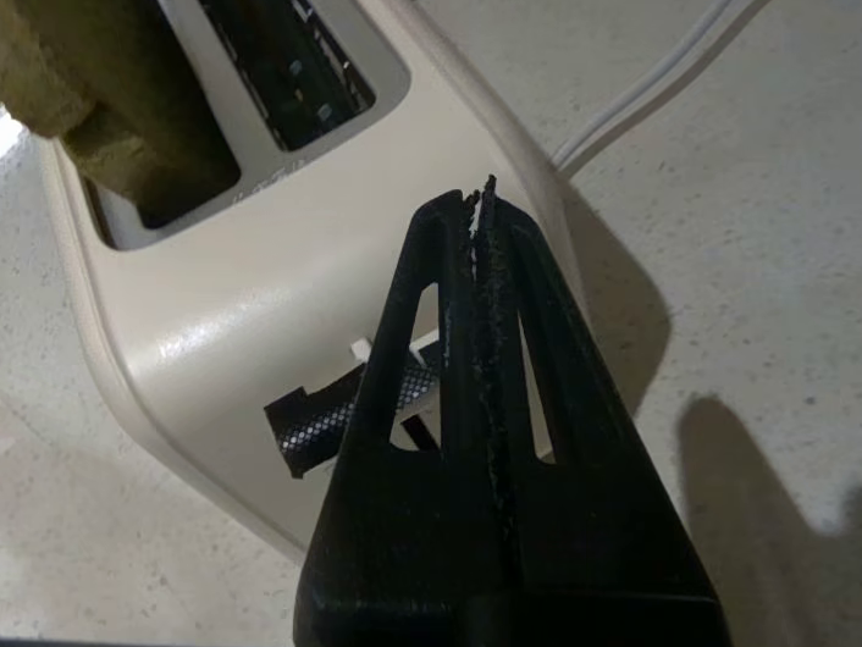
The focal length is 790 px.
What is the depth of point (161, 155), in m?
0.21
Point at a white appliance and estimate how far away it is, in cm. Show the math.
Position in the image: (225, 302)
Edges: (86, 348), (444, 37)
Size in pixels = √((444 - 86)² + (348 - 37)²) = 474 px
True size ≈ 12.6 cm
Depth = focal length · true size / size in pixels = 790 · 12.6 / 474 = 21.0 cm
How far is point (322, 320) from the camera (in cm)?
18.9
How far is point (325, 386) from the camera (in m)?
0.19
